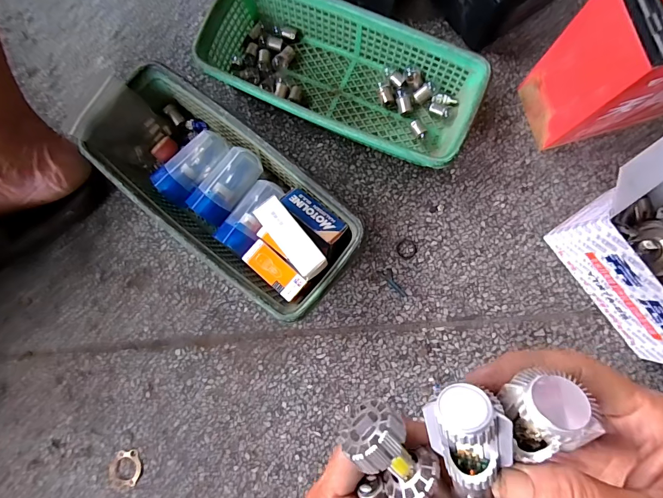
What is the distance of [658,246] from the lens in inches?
11.56

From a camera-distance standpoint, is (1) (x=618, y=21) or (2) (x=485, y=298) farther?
(2) (x=485, y=298)

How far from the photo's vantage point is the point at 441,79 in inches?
15.47

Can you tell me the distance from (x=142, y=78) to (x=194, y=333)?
0.274 metres

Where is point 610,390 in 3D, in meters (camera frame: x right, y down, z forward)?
(0.119, 0.061, 0.154)

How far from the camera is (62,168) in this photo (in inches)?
14.68

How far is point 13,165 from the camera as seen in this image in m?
0.347

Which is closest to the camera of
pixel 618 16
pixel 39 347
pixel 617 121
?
pixel 618 16

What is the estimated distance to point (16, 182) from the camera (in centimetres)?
35.3

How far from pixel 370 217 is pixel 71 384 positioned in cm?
38.0

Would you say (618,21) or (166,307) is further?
(166,307)

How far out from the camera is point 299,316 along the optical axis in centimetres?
32.6

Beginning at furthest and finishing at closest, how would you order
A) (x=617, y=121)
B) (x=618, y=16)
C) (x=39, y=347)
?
(x=39, y=347) > (x=617, y=121) > (x=618, y=16)

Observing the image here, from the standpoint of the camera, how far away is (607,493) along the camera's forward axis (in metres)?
0.141

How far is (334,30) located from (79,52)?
31.9cm

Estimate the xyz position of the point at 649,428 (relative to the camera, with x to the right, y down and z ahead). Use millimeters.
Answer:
(131, 74, 149)

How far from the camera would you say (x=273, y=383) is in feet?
1.277

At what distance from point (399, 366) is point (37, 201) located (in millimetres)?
411

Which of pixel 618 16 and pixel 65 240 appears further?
pixel 65 240

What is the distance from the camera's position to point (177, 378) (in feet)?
1.294

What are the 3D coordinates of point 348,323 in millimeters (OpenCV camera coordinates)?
(19, 81, 392)

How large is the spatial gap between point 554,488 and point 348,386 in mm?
254

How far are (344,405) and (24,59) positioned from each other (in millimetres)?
566
